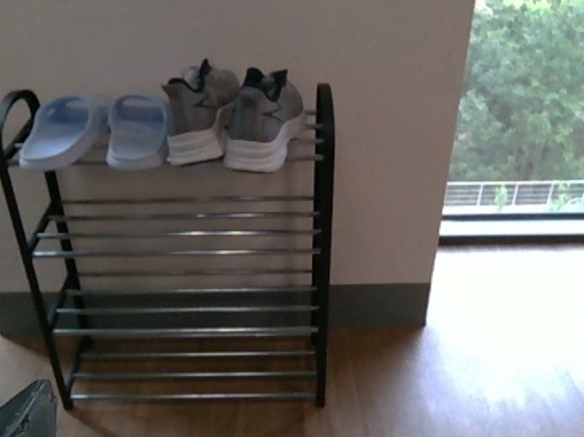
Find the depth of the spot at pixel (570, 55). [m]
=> 1.486 m.
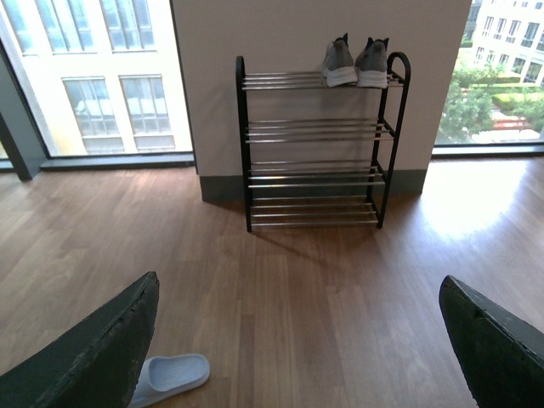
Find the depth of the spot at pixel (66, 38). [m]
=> 1.400 m.
